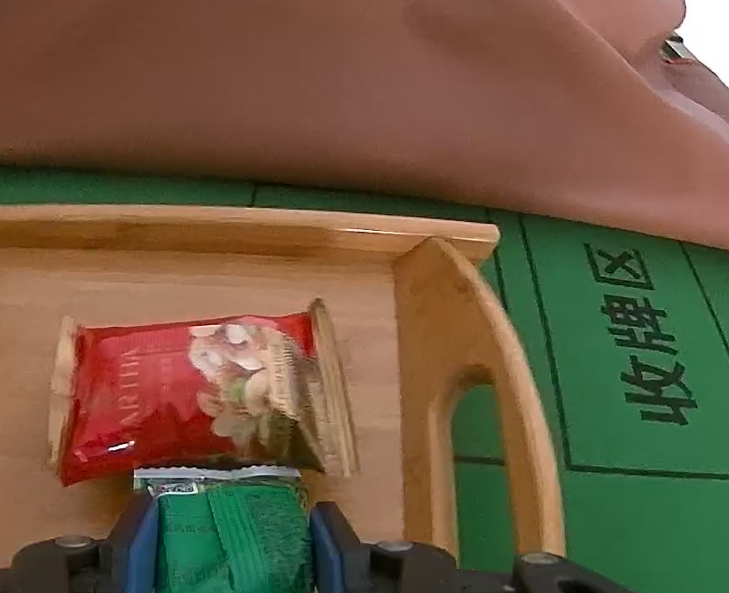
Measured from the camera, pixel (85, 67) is 0.330 m away.
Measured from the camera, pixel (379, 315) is 0.250 m away.
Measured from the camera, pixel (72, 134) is 0.320 m away.
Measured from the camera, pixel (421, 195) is 0.327 m away.
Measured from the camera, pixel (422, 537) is 0.178 m away.
